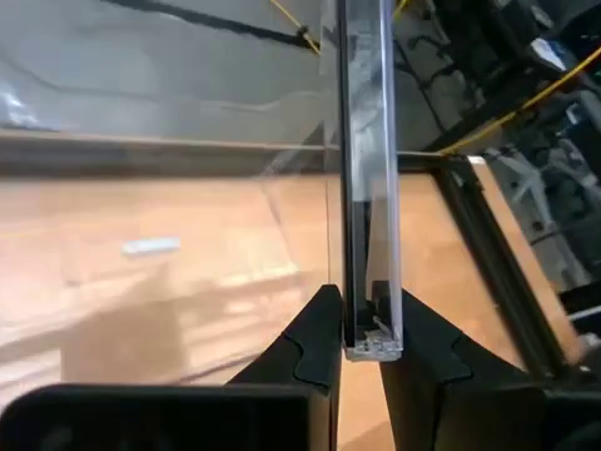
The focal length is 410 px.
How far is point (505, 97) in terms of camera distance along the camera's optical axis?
6.192 feet

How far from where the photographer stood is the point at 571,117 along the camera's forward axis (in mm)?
760

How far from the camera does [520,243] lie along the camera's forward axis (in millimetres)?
625

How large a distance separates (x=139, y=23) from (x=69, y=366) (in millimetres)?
1606

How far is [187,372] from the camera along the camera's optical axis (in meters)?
0.28

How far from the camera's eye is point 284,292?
1.156ft

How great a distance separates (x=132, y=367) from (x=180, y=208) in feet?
0.42

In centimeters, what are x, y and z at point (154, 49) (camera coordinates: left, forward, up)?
(54.0, 150.1, 65.1)

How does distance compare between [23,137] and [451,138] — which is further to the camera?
[451,138]

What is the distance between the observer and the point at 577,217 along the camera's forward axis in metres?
2.67

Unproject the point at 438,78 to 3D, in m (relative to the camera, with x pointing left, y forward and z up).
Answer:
(-0.971, 2.832, 1.032)

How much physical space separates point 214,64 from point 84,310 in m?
1.58

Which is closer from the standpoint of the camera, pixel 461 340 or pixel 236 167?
pixel 461 340

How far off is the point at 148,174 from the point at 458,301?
1.228 feet

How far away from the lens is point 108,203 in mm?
299

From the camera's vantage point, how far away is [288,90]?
1859mm

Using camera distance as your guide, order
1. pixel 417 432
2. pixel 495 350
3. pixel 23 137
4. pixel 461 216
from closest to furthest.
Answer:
pixel 417 432
pixel 23 137
pixel 495 350
pixel 461 216
